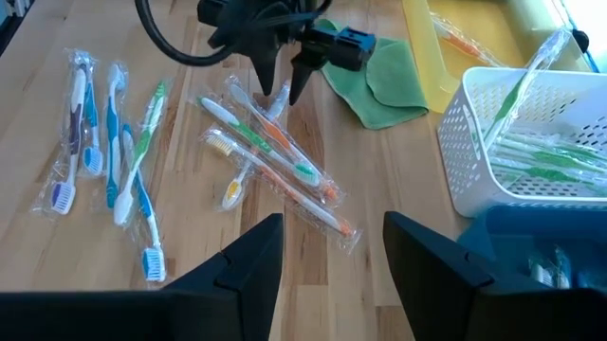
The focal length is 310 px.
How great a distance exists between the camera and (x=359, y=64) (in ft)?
0.93

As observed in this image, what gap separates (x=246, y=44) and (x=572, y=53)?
1.325 ft

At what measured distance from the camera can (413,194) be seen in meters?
0.34

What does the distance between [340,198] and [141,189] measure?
0.20 meters

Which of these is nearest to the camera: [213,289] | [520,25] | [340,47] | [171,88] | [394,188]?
[213,289]

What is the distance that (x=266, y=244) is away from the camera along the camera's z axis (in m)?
0.08

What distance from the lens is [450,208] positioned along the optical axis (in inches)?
13.33

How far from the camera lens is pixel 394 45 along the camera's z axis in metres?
0.42

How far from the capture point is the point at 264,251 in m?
0.08

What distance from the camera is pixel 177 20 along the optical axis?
1.423ft

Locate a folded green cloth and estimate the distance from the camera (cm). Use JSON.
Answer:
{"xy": [375, 86], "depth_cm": 39.6}

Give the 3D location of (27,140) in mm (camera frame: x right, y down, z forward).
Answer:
(-309, -32, 332)

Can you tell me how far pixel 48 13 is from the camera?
41.8cm

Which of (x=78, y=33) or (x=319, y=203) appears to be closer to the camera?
(x=319, y=203)

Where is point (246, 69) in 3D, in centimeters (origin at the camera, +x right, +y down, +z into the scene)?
(-8.4, -13.2, 40.4)

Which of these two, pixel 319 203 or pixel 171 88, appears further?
pixel 171 88

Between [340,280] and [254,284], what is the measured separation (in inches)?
9.60

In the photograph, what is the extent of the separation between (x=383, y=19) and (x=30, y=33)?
487 millimetres
